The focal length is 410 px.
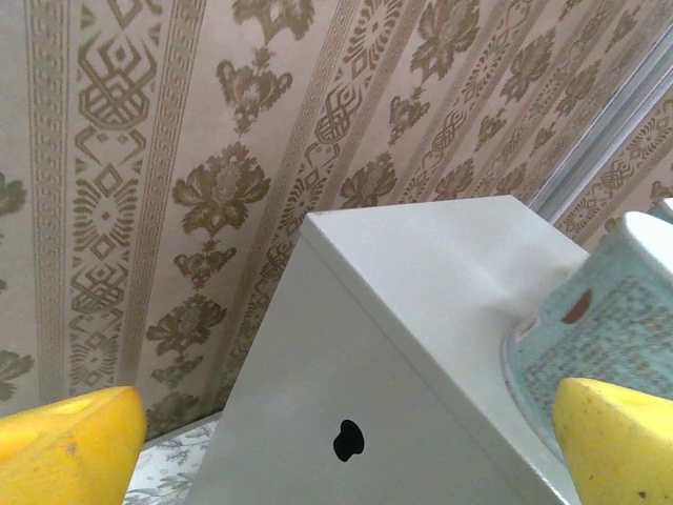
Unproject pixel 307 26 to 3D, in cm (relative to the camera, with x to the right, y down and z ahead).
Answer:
(-1.8, -12.5, 22.5)

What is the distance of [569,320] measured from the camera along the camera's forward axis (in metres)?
0.128

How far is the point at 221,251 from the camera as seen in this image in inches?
12.12

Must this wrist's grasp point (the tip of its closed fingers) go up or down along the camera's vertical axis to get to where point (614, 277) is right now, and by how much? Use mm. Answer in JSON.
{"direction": "up", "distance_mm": 27}

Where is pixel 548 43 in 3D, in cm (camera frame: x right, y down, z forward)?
(19.4, -19.6, 37.9)

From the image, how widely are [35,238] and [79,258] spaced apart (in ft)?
0.091

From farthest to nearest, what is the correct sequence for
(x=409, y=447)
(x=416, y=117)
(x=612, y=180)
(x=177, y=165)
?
(x=612, y=180)
(x=416, y=117)
(x=177, y=165)
(x=409, y=447)

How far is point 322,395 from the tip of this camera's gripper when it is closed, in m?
0.097

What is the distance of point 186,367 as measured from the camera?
1.259ft

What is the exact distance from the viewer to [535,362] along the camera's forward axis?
0.135m

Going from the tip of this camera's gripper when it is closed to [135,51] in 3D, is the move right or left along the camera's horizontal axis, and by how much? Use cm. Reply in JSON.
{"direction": "left", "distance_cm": 9.4}

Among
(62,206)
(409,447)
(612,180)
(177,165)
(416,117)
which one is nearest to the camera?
(409,447)

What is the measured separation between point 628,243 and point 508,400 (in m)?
0.061

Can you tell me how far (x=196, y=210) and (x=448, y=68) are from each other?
0.221 metres

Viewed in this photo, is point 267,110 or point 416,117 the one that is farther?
point 416,117

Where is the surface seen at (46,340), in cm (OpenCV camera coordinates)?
(-19.1, 5.7, 26.4)

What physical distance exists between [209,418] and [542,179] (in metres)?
0.568

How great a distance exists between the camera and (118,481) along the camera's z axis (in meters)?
0.085

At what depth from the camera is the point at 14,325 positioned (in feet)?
0.793

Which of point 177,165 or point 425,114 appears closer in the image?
point 177,165

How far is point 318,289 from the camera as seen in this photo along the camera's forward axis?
177 mm

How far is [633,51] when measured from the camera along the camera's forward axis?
498 mm

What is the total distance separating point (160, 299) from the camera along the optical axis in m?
0.301

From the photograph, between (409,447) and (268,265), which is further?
(268,265)

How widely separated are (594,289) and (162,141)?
8.31 inches

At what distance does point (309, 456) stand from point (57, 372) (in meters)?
0.207

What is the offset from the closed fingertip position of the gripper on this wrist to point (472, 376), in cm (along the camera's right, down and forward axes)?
(4.3, 0.7, 4.5)
